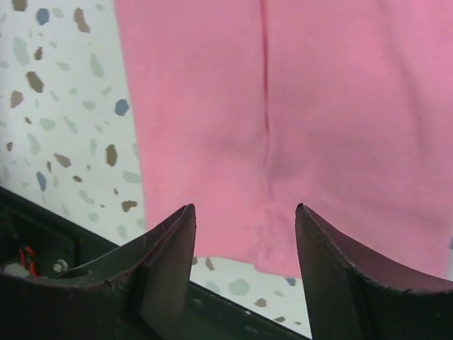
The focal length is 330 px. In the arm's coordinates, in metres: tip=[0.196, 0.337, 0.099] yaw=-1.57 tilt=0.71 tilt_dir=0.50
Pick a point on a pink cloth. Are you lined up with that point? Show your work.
Pink cloth: pixel (288, 88)
Where the gripper would land, going straight down: (291, 171)
Offset right in the image: about -0.005 m
Offset up in the image: about 0.054 m
Image right, in the arm's axes = (cos(yaw), sin(yaw)) = (cos(-1.57), sin(-1.57)) = (0.001, -1.000)
Image up, in the arm's axes = (-sin(yaw), cos(yaw)) = (1.000, 0.001)
Move = offset right * image right + offset up * image up = -0.005 * (0.001, -1.000) + 0.054 * (1.000, 0.001) = (0.054, 0.005) m
Target = tip + move = (0.196, 0.337) + (0.054, 0.005) = (0.250, 0.342) m
Length of the move = sqrt(0.054^2 + 0.005^2) = 0.054 m
Lined up (within 0.02 m)? 0.054 >= 0.02, so no
